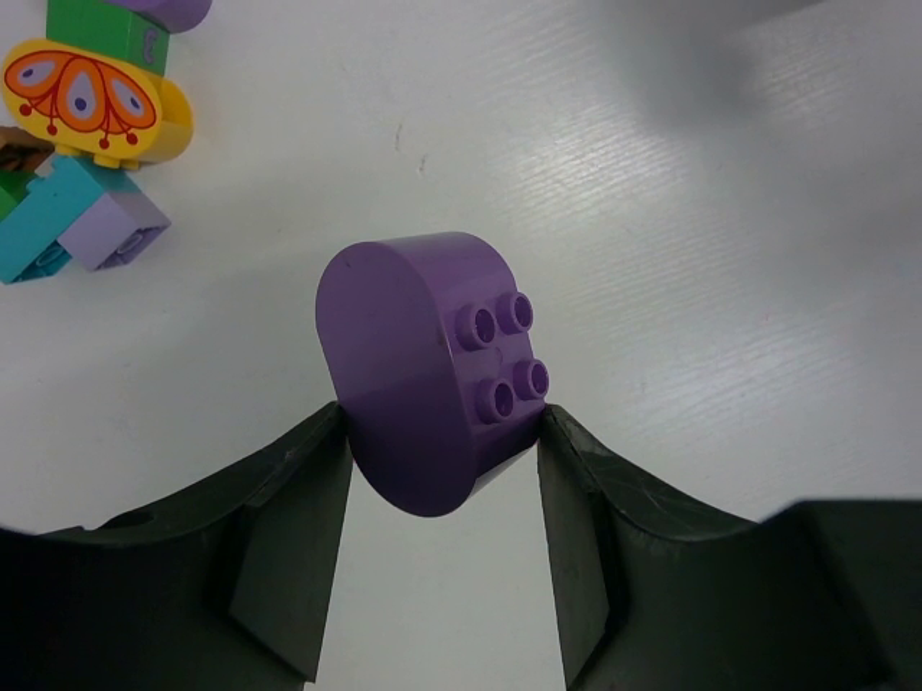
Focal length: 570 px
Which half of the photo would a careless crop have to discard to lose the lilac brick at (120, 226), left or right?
left
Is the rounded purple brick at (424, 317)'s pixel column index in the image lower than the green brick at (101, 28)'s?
no
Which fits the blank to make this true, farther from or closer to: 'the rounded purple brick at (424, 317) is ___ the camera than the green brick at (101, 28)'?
closer to
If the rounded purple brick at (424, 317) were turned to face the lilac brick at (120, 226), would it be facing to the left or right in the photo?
left
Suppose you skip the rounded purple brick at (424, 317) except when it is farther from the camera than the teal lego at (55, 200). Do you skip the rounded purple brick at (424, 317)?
yes
